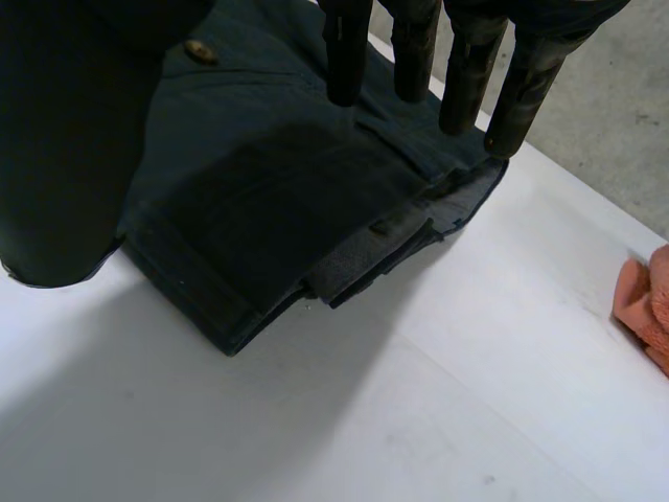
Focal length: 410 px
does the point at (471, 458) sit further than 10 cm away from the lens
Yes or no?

Yes.

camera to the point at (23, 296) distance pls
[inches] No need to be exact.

5 in.

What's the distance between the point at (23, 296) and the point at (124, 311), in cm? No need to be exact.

3 cm.

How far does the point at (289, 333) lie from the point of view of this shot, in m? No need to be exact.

0.16 m.

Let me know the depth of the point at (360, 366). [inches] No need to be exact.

7 in.

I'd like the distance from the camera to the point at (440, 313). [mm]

218 mm.

